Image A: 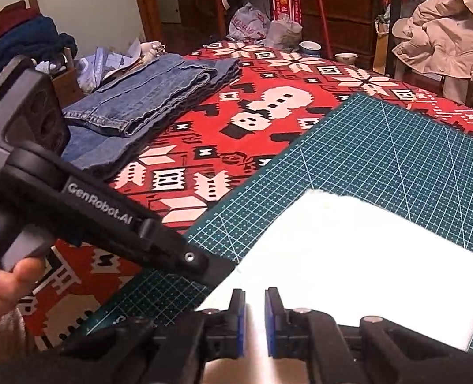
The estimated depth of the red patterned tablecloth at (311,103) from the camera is 413 millimeters.
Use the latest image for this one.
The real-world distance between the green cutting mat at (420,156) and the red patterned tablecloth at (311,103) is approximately 163 millimeters.
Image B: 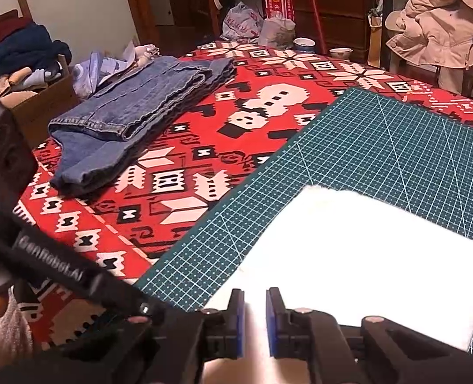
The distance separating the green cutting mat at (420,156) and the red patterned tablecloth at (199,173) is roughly 231 millimeters.
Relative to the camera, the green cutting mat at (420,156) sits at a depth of 301 millimeters.
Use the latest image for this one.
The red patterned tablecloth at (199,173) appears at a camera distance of 331 millimeters.
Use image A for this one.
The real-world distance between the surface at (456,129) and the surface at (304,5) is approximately 1684 millimeters.
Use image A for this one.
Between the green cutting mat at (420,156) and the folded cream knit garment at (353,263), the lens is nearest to the folded cream knit garment.
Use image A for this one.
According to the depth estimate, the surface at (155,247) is 161 millimeters from the camera.
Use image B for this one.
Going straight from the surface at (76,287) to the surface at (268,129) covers 286 millimeters.
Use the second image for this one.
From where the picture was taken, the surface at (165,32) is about 2763 millimeters away.
